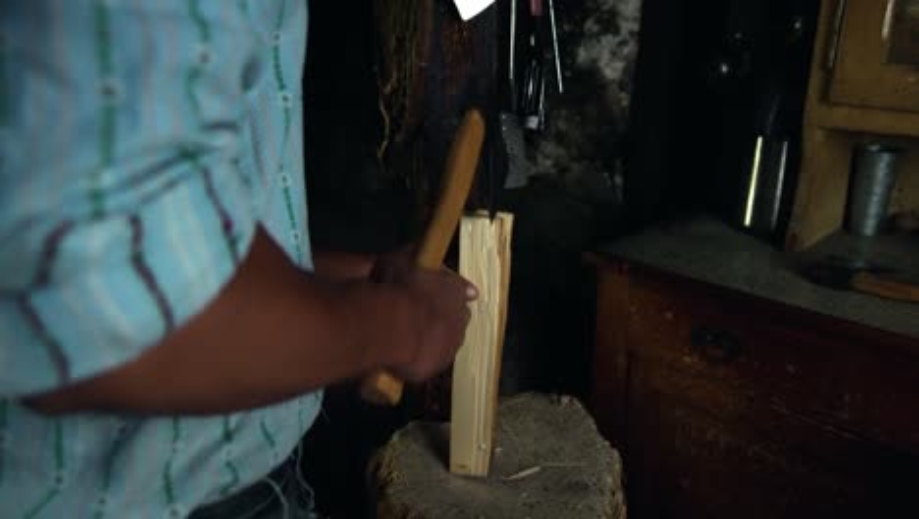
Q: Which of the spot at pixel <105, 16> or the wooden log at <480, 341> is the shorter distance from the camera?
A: the spot at pixel <105, 16>
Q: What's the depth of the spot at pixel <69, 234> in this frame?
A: 622 mm
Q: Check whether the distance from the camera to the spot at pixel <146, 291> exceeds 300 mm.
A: yes
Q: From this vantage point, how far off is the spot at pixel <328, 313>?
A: 720 mm
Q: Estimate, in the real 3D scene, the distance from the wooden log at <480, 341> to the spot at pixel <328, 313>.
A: 467 mm
